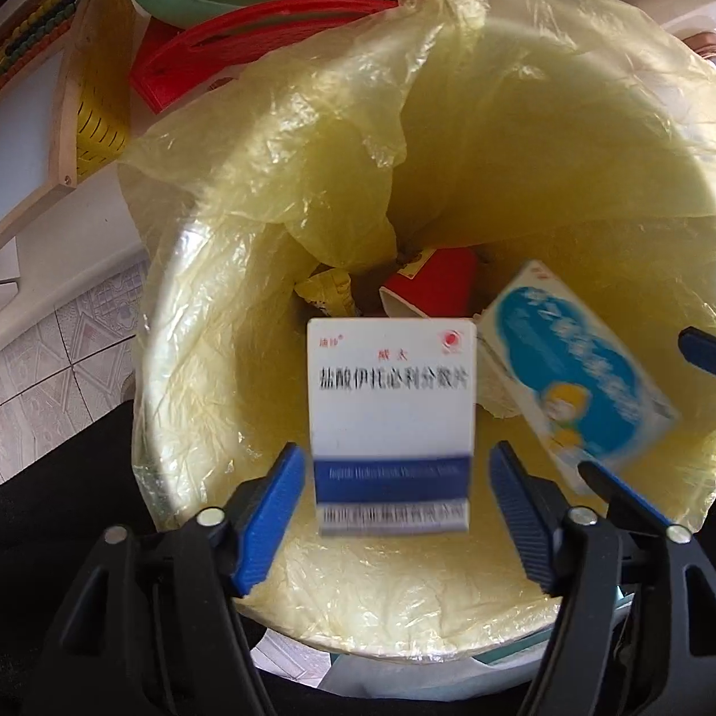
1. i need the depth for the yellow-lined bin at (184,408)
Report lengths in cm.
Approximately 7.9 cm.
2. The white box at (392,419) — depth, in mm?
About 94 mm.
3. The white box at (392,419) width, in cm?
4.7 cm
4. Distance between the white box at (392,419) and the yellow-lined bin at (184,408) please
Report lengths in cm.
Around 5.7 cm, point to point.
